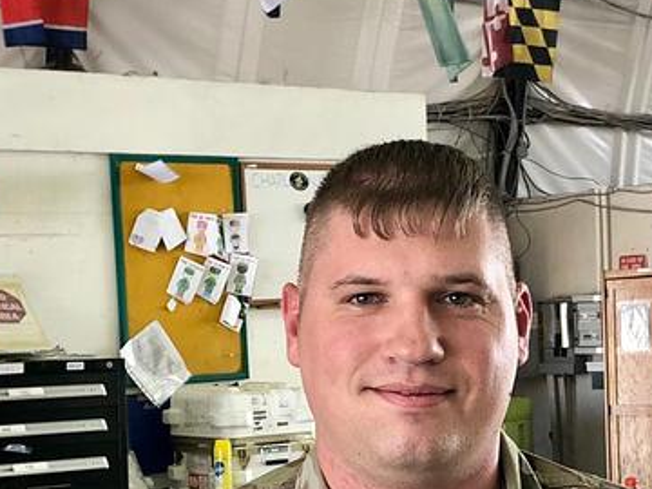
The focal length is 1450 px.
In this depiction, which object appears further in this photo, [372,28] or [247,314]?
[372,28]

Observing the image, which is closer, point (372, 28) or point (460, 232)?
point (460, 232)

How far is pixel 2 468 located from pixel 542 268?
6.49 metres

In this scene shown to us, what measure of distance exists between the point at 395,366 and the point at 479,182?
0.25 m

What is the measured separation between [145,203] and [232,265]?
1.41ft

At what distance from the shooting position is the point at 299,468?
1.67 meters

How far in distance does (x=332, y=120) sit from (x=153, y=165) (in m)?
0.86

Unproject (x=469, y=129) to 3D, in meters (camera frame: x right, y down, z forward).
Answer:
(1.01, -0.81, 10.19)

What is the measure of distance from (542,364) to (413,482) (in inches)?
361

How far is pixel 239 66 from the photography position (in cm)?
891

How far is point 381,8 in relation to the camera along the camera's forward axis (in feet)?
30.7

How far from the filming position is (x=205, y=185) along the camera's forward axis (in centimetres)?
575

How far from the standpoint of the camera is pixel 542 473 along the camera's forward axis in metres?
1.74

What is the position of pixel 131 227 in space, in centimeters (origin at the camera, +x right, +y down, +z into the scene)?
(-74, -6, 557)

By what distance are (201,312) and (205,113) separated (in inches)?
31.1

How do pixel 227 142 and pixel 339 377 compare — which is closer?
pixel 339 377

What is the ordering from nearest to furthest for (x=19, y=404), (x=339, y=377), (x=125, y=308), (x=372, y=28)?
(x=339, y=377) → (x=19, y=404) → (x=125, y=308) → (x=372, y=28)

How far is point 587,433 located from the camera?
10.2 m

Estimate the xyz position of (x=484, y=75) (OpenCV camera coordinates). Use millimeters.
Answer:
(1105, -1178, 10099)

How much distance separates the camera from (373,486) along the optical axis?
1518 millimetres

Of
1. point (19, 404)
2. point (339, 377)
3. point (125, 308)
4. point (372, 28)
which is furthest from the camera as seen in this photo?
point (372, 28)

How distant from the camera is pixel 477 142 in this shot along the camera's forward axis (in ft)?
33.5

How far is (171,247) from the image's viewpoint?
5.65m
